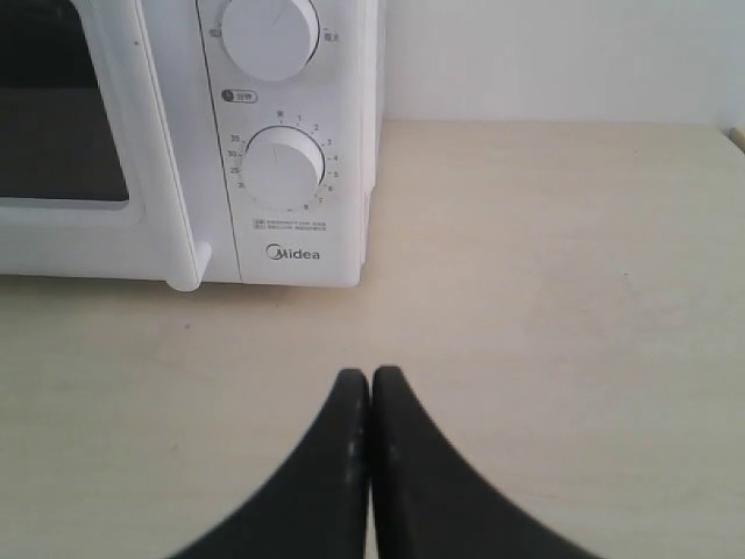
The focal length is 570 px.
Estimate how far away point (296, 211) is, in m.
0.361
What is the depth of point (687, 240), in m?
0.487
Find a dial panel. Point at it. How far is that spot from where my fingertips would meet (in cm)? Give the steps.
Where the fingertips would meet: at (367, 406), depth ≈ 12.0 cm
Dial panel: at (286, 139), depth ≈ 32.0 cm
Ahead = object depth − fingertip depth = 32.0 − 12.0 = 20.0 cm
Right of the fingertips ≈ -4.6 cm
Down from the fingertips ≈ -9.6 cm
Straight-line distance = √(ahead² + right² + down²) = √(20.0² + (-4.6)² + (-9.6)²) = 22.7 cm
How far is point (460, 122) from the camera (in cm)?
69.3
